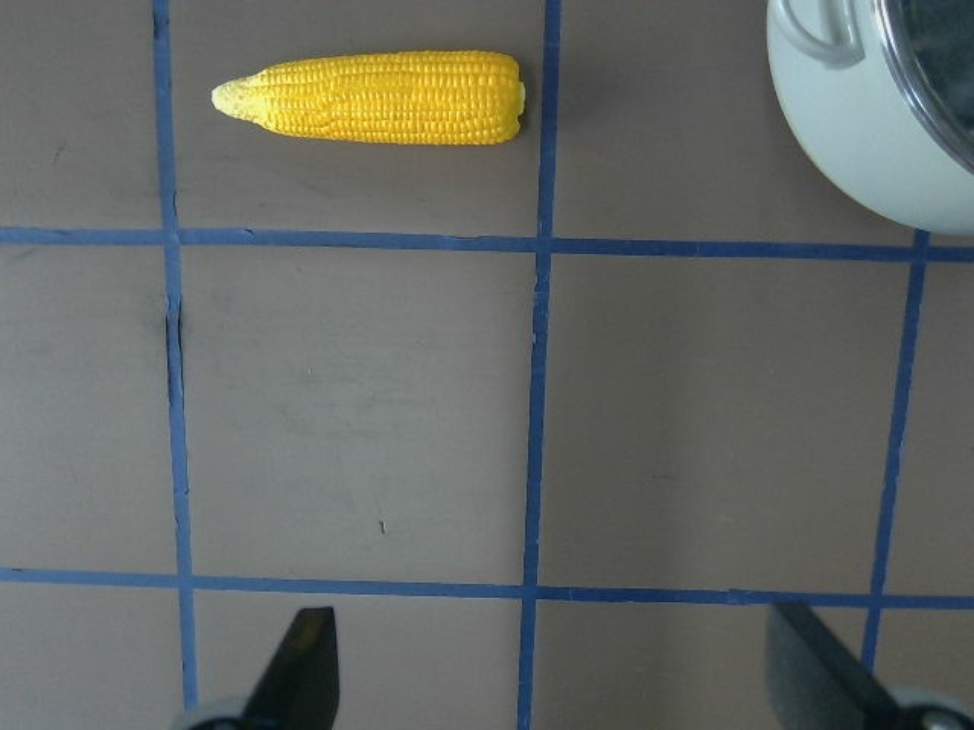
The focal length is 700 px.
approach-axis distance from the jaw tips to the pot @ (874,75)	177 millimetres
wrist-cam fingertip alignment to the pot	Right by 162 millimetres; up by 173 millimetres
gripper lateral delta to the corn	Left by 57 millimetres
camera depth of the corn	394 millimetres
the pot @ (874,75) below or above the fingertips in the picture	Above
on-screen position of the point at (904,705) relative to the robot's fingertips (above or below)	Below
